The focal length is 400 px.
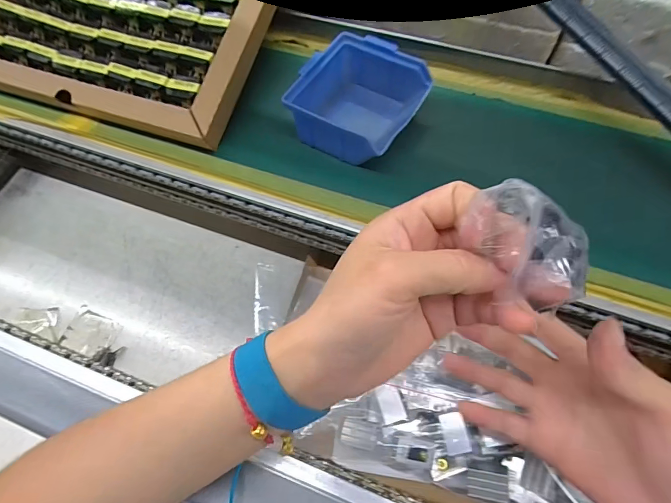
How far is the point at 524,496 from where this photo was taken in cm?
31.0

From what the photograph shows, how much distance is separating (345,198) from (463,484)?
248 millimetres

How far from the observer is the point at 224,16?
0.357 m

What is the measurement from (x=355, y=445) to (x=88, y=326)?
30.1cm

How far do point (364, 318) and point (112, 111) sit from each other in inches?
12.82

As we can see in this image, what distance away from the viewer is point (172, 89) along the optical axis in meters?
0.343

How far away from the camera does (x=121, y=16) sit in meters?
0.382

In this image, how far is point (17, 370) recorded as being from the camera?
10.92 inches

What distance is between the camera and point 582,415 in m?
0.235

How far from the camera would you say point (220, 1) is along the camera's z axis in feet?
1.190

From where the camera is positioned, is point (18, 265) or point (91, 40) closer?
point (91, 40)

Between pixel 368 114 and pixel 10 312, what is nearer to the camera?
pixel 368 114

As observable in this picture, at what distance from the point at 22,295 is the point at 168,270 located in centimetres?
16.3

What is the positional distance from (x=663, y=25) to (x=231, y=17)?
389 millimetres

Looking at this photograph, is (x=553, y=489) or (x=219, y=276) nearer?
(x=553, y=489)

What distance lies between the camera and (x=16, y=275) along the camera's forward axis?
0.444m

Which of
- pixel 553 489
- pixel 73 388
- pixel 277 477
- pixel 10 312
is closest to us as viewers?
pixel 277 477

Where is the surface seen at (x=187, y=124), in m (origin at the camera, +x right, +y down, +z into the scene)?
(-0.126, -0.108, 0.337)

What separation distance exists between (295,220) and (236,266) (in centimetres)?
12.5

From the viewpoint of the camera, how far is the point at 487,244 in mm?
167

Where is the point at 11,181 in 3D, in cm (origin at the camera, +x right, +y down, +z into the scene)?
(-40.2, -8.7, 49.2)

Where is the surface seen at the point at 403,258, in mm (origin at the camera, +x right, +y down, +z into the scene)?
(29, 3, 167)

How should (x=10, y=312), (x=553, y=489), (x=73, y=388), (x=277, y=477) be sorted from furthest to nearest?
1. (x=10, y=312)
2. (x=553, y=489)
3. (x=73, y=388)
4. (x=277, y=477)
